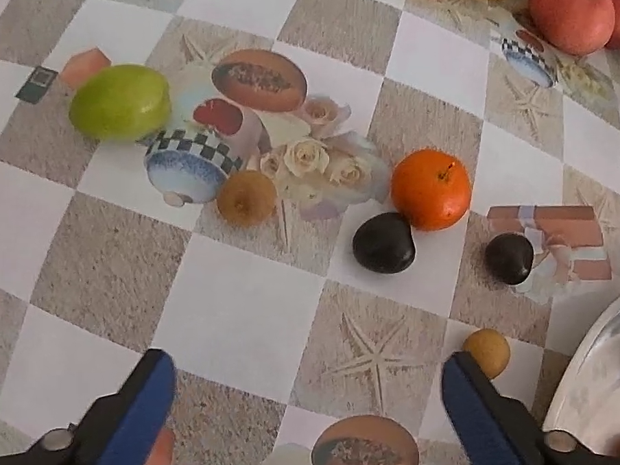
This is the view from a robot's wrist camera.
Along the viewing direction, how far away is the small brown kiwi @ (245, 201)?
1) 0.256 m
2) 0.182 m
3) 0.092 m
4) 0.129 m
2)
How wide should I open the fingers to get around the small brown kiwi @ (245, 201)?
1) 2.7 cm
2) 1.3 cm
1)
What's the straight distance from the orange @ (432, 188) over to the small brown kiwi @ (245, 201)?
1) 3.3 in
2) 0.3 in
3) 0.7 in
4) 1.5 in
1)
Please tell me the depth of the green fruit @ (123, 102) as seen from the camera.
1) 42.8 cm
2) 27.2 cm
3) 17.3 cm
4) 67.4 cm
3)
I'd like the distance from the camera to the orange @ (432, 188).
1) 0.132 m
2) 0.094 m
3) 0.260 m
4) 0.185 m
4)
